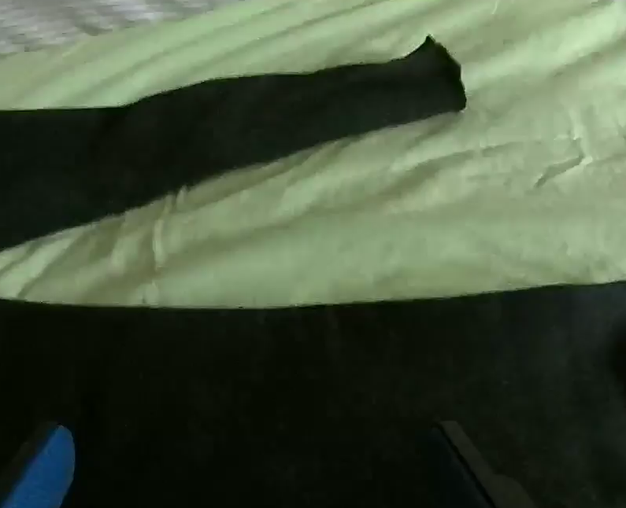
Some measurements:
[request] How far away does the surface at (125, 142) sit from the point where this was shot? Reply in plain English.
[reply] Roughly 26.4 centimeters.
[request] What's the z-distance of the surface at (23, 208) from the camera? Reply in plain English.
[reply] Roughly 23.5 centimeters from the viewpoint.
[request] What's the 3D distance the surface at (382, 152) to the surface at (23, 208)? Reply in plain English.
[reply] Approximately 20.5 centimeters.
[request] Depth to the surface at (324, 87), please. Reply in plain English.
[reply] That's 29.4 centimeters.
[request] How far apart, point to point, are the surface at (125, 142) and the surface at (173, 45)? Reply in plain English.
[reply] That's roughly 13.9 centimeters.
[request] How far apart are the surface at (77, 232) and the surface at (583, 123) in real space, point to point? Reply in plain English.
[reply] Roughly 34.4 centimeters in a straight line.
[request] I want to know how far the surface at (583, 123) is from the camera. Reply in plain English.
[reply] Around 31.1 centimeters.
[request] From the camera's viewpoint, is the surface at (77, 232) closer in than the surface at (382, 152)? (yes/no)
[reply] yes
